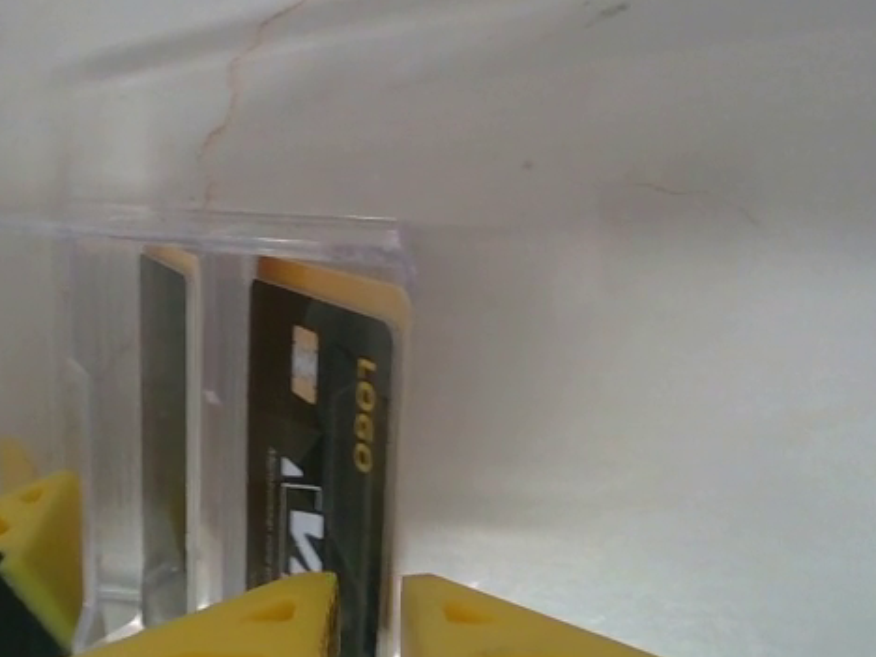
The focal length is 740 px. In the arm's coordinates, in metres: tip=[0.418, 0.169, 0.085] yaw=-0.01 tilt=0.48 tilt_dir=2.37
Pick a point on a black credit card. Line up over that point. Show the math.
Black credit card: pixel (317, 438)
Where the gripper would land: (398, 569)
Error right in the picture ≈ -0.015 m
Error up in the picture ≈ 0.016 m
Picture right, in the arm's axes = (cos(yaw), sin(yaw)) = (cos(-0.01), sin(-0.01)) = (1.000, -0.010)
Picture up, in the arm's axes = (-sin(yaw), cos(yaw)) = (0.010, 1.000)
Move = error right × picture right + error up × picture up = -0.015 × (1.000, -0.010) + 0.016 × (0.010, 1.000) = (-0.015, 0.016) m
Goal = tip + move = (0.418, 0.169) + (-0.015, 0.016) = (0.403, 0.185) m
Length of the move = √((-0.015)² + 0.016²) = 0.022 m
Lined up before moving (within 0.02 m)? 0.022 ≥ 0.02, so no
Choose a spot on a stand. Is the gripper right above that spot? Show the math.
Stand: pixel (27, 364)
Where the gripper would land: (398, 569)
Error right in the picture ≈ -0.127 m
Error up in the picture ≈ 0.013 m
Picture right, in the arm's axes = (cos(yaw), sin(yaw)) = (cos(-0.01), sin(-0.01)) = (1.000, -0.010)
Picture up, in the arm's axes = (-sin(yaw), cos(yaw)) = (0.010, 1.000)
Move = error right × picture right + error up × picture up = -0.127 × (1.000, -0.010) + 0.013 × (0.010, 1.000) = (-0.127, 0.014) m
Goal = tip + move = (0.418, 0.169) + (-0.127, 0.014) = (0.291, 0.183) m
Length of the move = √((-0.127)² + 0.014²) = 0.128 m
Lined up (within 0.02 m)? 0.128 ≥ 0.02, so no
